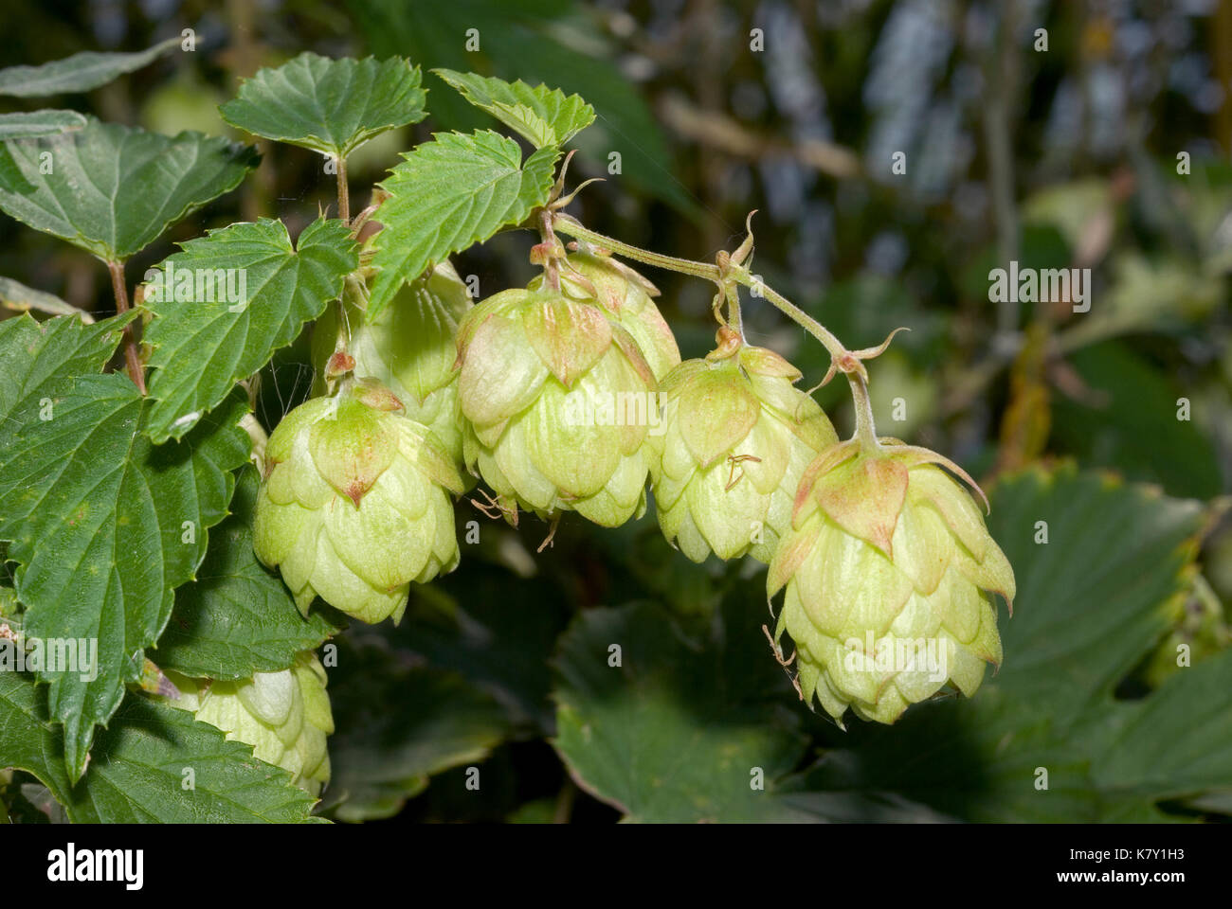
How wide should I open the fingers to get around the green hop cone at (887, 581)? [m] -> approx. 0.030 meters
To grasp the cluster of hop cone at (600, 466), what opening width is needed? [m] -> approx. 0.090 meters
How far back from the lens is the serrated green leaf at (674, 716)? [m] -> approx. 0.289 meters
